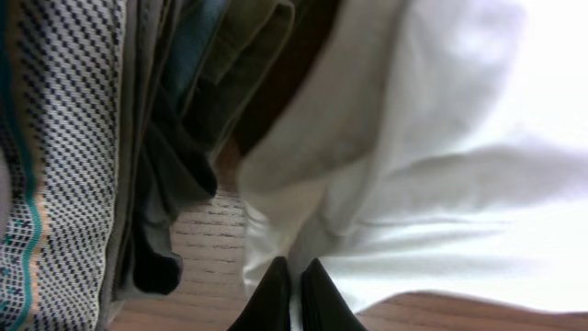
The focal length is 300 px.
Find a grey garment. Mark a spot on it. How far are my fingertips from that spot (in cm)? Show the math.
Where the fingertips would meet: at (293, 271), depth ≈ 9.5 cm
Grey garment: at (255, 27), depth ≈ 9.0 cm
Ahead = object depth − fingertip depth = 9.0 − 9.5 = -0.5 cm
Right of the fingertips ≈ -1.1 cm
Down from the fingertips ≈ -7.6 cm
Straight-line distance = √(ahead² + right² + down²) = √((-0.5)² + (-1.1)² + (-7.6)²) = 7.7 cm
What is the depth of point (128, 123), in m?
0.067
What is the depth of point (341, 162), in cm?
12.5
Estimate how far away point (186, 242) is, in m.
0.134
